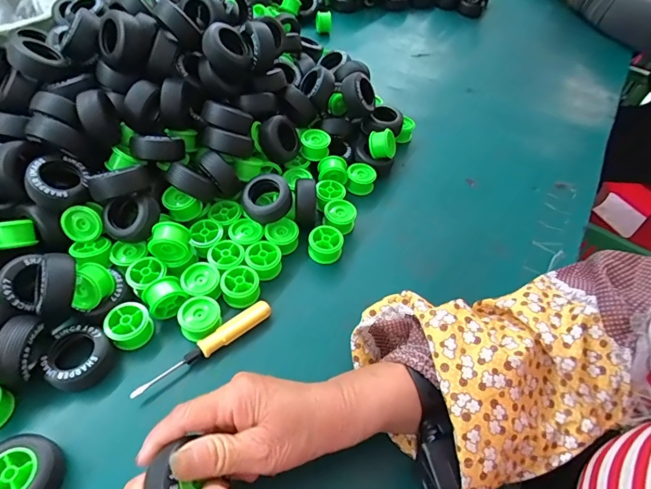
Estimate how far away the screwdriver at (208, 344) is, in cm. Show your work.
Edge pixels: (130, 399), (269, 305)
Physical span parallel to the image plane ≈ 14.0 cm
Span in pixels = √((269 - 130)² + (399 - 305)²) = 168 px
Focal length ≈ 410 px
Depth = focal length × physical span / span in pixels = 410 × 14.0 / 168 = 34.2 cm
